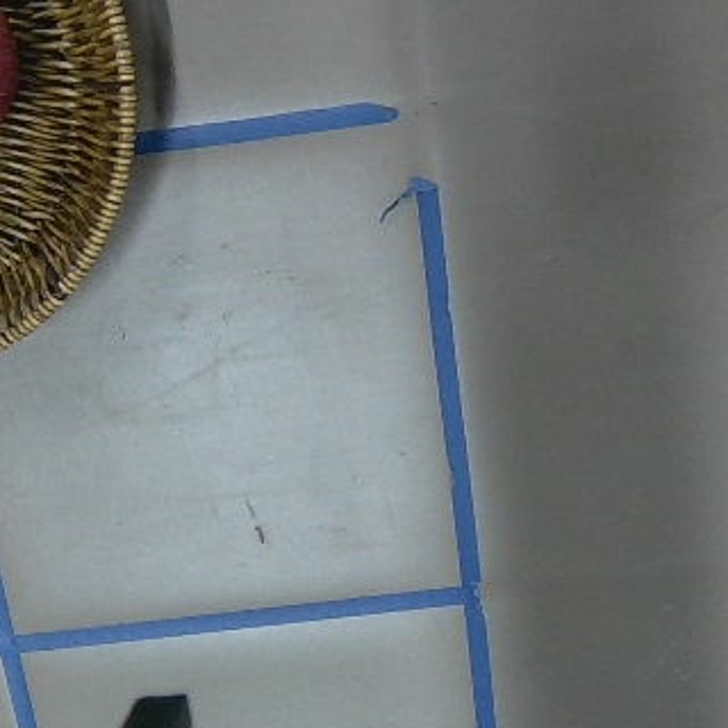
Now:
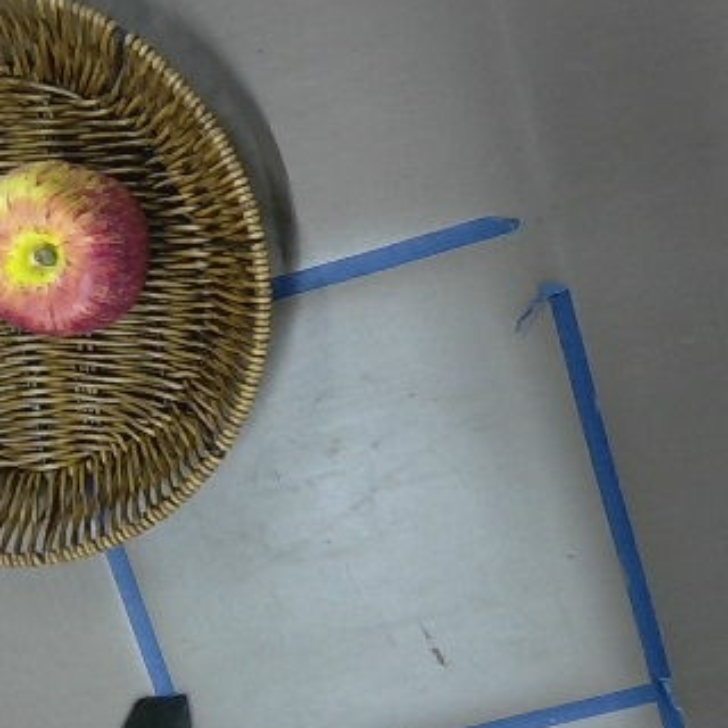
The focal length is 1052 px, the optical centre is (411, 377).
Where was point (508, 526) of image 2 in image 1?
[346, 415]
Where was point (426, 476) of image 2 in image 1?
[272, 354]
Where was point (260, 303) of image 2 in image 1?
[122, 149]
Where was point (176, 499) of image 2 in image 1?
[11, 336]
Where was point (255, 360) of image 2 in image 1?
[109, 206]
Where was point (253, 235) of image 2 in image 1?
[123, 77]
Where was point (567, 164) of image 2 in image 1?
[451, 62]
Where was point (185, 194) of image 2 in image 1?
[63, 28]
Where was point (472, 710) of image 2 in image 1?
[287, 592]
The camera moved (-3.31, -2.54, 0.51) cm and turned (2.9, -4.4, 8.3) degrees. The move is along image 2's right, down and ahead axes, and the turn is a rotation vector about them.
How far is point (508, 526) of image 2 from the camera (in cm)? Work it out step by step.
In image 1: (346, 415)
Lens distortion: small
Corrected for the turn = (346, 415) rotated by (-2.9, 4.4, -8.3) degrees = (437, 471)
Parallax in x = 437 − 508 = -71 px
Pixels from centre = 437 − 411 = 26 px
Depth = (focal length × move right − pixels from centre × move ahead) ÷ parallax = (1052 × (-3.31) − 26 × 0.51) ÷ (-71) = (-3482.12 − 13.26) ÷ (-71) = -3495.38 ÷ (-71) = 49.2 cm
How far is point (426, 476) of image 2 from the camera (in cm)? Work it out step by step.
In image 1: (272, 354)
Lens distortion: small
Corrected for the turn = (272, 354) rotated by (-2.9, 4.4, -8.3) degrees = (355, 421)
Parallax in x = 355 − 426 = -71 px
Pixels from centre = 355 − 411 = -56 px
Depth = (focal length × move right − pixels from centre × move ahead) ÷ parallax = (1052 × (-3.31) − (-56) × 0.51) ÷ (-71) = (-3482.12 − (-28.56)) ÷ (-71) = -3453.56 ÷ (-71) = 48.6 cm
